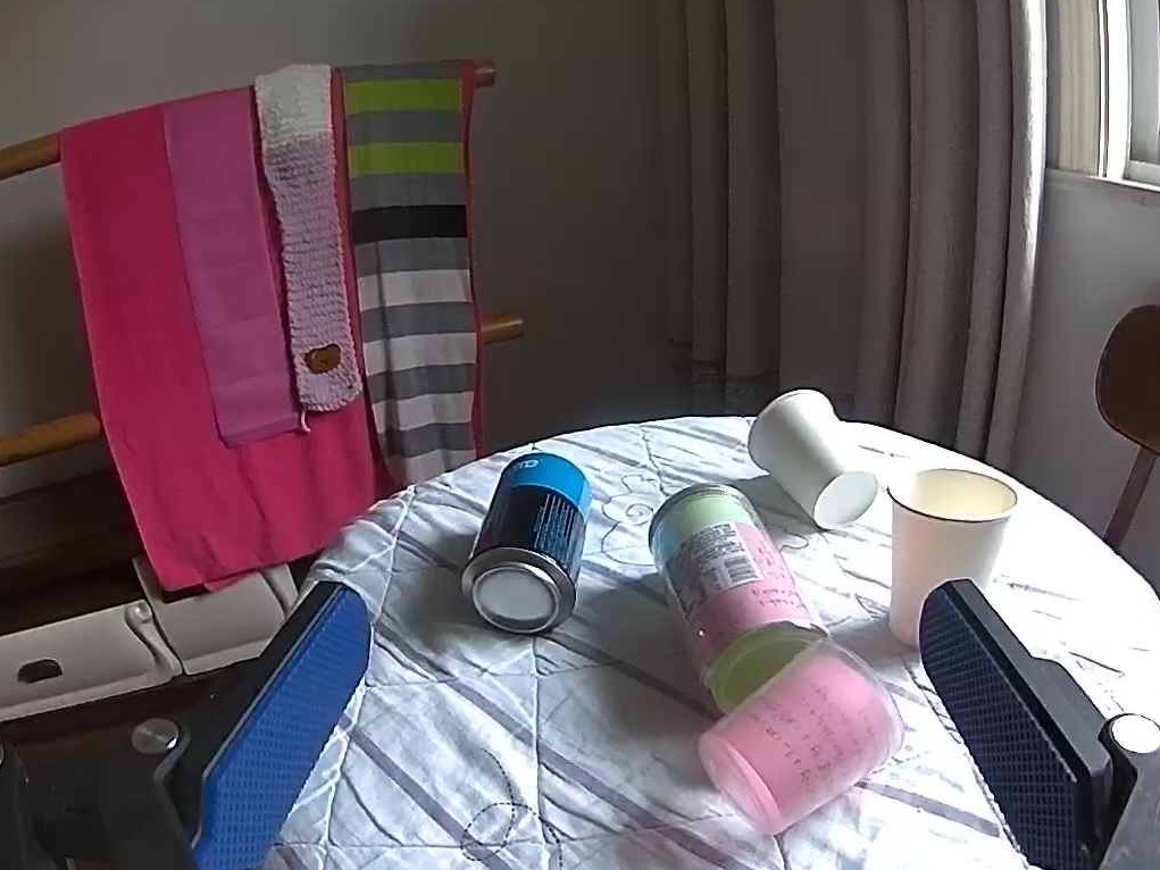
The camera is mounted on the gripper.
Would a small pan to the right move the pink plastic cup closer to the edge of the picture? Return JSON. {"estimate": "no"}
In a list sorted by decreasing x-coordinate, would an object exactly at the image centre come after or before the pink plastic cup? Return JSON. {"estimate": "after"}
